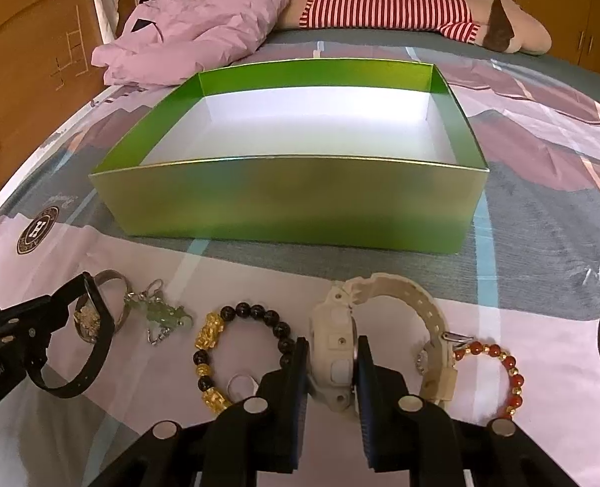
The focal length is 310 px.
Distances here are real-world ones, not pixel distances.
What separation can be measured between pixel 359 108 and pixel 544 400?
32.8 centimetres

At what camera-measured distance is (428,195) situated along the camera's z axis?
6.26 inches

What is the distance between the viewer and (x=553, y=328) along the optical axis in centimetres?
14.3

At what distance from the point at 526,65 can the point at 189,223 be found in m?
0.910

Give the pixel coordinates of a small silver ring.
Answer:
(241,385)

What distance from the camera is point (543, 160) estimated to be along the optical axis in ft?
0.792

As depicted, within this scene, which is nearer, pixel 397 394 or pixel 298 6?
pixel 397 394

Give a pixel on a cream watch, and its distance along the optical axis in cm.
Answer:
(335, 334), 10.1 cm

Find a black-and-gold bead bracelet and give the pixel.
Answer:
[249, 338]

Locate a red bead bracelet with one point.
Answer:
[513,373]

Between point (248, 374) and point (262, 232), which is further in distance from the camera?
point (262, 232)

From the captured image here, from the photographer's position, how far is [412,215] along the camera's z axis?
0.568ft

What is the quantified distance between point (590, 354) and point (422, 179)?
6.54 inches

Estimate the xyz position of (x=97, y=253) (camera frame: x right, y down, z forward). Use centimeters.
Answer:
(-19.0, 0.5, 24.2)

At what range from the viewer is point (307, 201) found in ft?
0.597

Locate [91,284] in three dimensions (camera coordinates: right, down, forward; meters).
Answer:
(-0.127, 0.021, 0.153)

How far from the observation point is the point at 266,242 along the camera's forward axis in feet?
0.725

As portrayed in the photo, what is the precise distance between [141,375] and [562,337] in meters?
0.275

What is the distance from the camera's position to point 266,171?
6.66 inches

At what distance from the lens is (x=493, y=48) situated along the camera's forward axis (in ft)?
2.080

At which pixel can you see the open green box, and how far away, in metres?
[299,193], 0.178 metres

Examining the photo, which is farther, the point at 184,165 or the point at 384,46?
the point at 384,46
